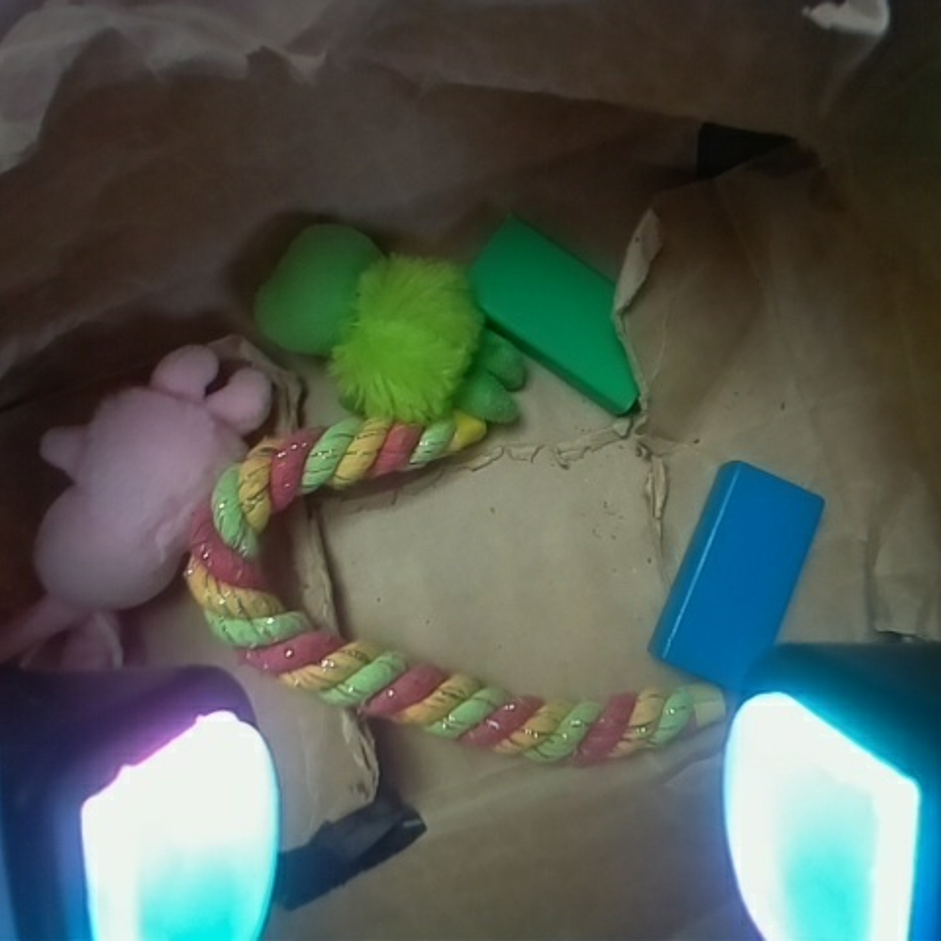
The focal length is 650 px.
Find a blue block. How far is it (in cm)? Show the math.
Pixel: (743, 563)
Opposite edges: (698, 676), (778, 477)
Span in pixels = sqrt((778 - 698)^2 + (676 - 477)^2) = 214 px
Real span: about 6.2 cm
Distance = focal length * real span / span in pixels = 650 * 6.2 / 214 = 18.8 cm
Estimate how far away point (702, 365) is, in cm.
19.8
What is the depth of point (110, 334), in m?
0.199
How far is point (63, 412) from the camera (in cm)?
20.4
